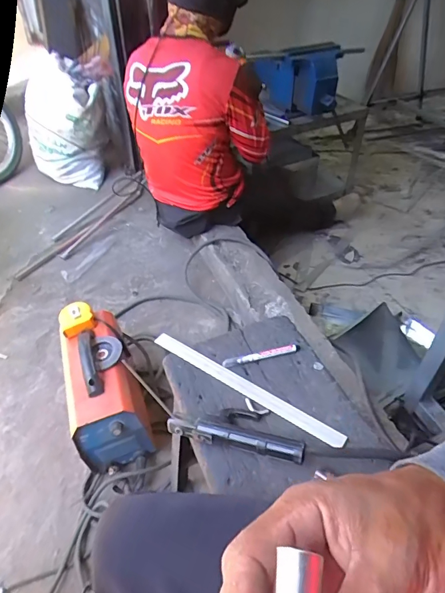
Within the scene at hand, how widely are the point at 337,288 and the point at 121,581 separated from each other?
1.53 metres

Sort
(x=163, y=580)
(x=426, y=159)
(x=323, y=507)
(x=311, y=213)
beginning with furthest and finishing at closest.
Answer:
1. (x=426, y=159)
2. (x=311, y=213)
3. (x=163, y=580)
4. (x=323, y=507)

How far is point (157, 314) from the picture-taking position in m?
1.34

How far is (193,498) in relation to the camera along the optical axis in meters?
0.44

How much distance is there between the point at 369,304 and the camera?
68.18 inches

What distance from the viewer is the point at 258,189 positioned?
1.64 metres

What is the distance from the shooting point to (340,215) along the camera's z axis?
202.9 centimetres

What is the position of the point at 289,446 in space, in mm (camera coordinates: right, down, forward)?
(89, 201, 550)

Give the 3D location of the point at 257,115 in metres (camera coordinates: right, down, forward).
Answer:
(0.099, -0.517, 1.175)

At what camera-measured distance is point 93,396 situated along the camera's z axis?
0.86 metres

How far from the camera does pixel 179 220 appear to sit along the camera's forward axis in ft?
4.55

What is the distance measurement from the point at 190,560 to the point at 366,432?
1.057ft

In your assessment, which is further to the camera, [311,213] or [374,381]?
[311,213]

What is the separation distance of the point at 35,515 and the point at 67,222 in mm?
1106

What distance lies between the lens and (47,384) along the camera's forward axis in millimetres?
1145

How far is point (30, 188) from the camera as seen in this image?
1.77m

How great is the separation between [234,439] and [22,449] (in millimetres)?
715

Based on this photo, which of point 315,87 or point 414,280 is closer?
point 315,87

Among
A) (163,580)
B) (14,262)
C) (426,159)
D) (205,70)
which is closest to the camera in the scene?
(163,580)

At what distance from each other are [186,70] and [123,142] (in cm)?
101.1

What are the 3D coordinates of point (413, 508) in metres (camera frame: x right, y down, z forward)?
(0.089, 0.099, 0.192)

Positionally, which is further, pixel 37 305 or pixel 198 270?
pixel 198 270

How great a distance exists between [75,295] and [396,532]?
4.481ft
